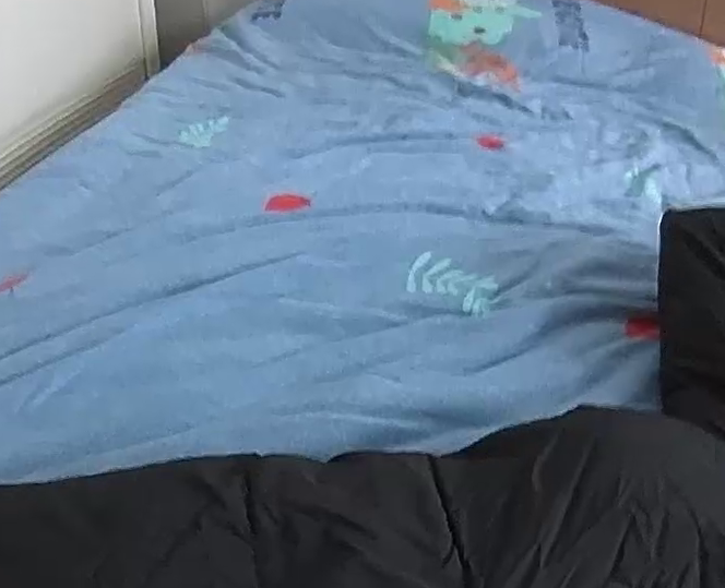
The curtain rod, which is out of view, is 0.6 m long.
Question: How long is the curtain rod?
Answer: 0.6 m

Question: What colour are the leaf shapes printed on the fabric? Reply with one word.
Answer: Green

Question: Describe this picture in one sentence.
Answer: A bed is covered with a wrinkled blue sheet printed with red shapes and pale green leaves, with puffy black fabric in the foreground.

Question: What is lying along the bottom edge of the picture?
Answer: Puffy black fabric

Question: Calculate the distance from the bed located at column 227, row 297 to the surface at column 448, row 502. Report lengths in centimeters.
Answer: 26.1cm

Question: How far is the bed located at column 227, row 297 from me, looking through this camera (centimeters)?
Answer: 50.5cm

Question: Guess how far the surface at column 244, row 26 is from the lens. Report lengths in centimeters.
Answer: 119.7cm

